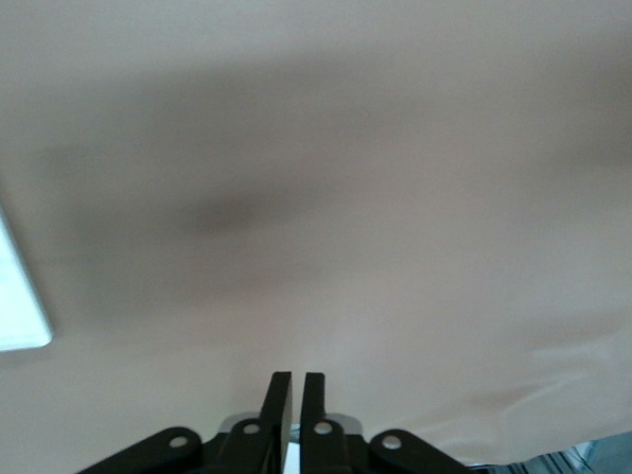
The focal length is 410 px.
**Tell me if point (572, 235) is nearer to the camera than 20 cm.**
no

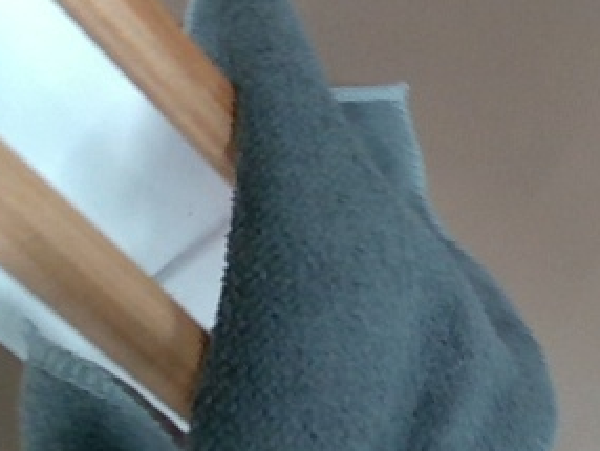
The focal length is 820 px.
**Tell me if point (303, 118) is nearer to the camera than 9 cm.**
no

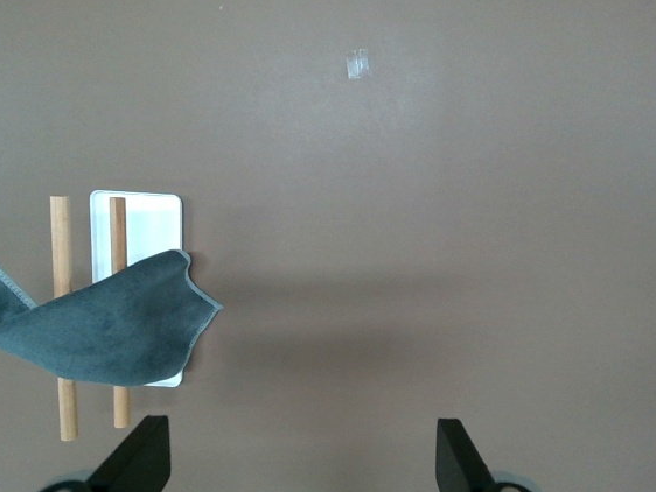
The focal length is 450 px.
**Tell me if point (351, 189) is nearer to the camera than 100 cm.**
yes

